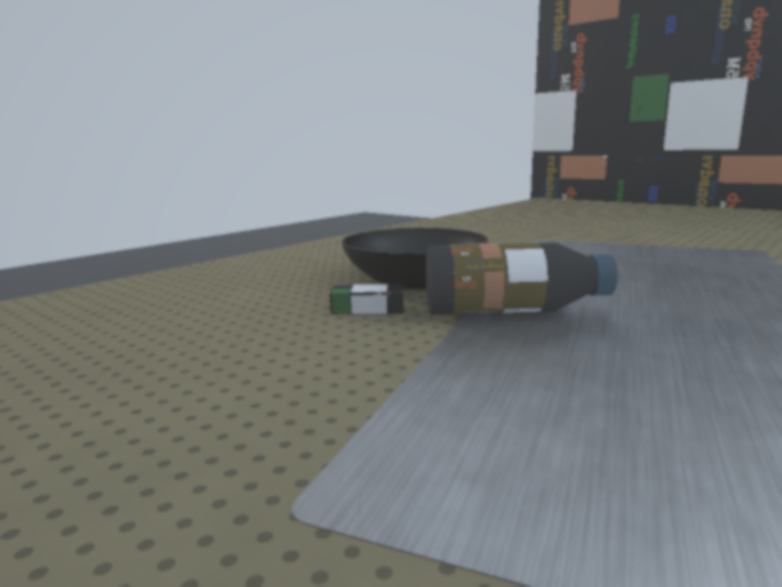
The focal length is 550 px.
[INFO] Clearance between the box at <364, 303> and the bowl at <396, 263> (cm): 2
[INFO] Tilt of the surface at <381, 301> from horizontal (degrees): 90
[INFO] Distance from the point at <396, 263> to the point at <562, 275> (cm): 13
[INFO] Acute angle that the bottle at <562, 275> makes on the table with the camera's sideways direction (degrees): 2
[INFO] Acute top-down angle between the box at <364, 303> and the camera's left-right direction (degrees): 2
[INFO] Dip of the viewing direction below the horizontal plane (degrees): 16
